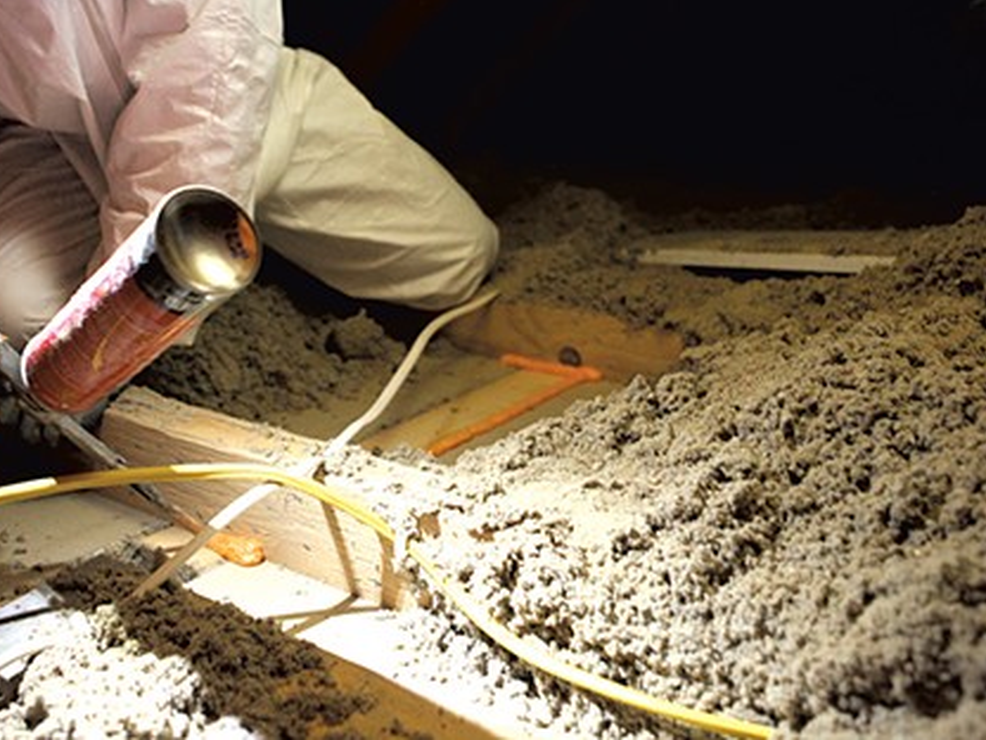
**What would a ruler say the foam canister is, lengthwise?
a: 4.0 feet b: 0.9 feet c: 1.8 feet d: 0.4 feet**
b

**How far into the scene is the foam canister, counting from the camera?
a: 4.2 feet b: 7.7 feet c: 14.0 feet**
a

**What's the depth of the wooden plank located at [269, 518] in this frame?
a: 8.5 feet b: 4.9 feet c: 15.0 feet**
b

